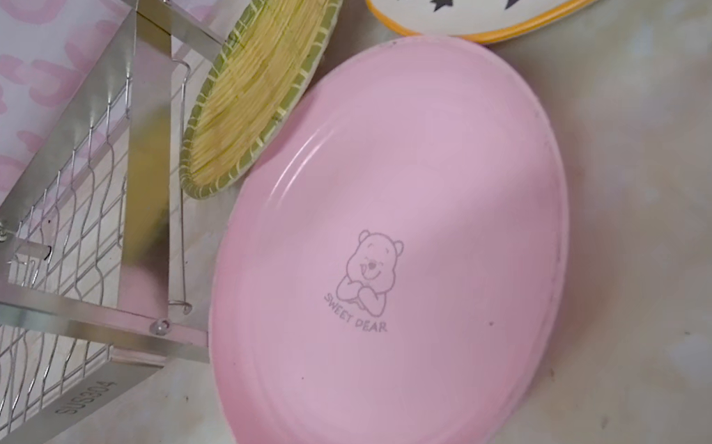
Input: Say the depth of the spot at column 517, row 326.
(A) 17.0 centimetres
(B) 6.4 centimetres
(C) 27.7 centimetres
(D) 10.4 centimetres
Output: A
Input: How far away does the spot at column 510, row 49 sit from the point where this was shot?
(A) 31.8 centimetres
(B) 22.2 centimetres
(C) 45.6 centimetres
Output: B
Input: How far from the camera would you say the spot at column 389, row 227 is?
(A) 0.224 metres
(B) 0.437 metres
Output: A
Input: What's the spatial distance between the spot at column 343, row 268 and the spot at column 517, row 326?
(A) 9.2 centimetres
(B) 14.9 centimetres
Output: A
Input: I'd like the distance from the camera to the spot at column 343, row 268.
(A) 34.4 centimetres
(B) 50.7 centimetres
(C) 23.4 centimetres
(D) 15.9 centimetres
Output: C
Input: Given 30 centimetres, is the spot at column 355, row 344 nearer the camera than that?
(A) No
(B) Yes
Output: B
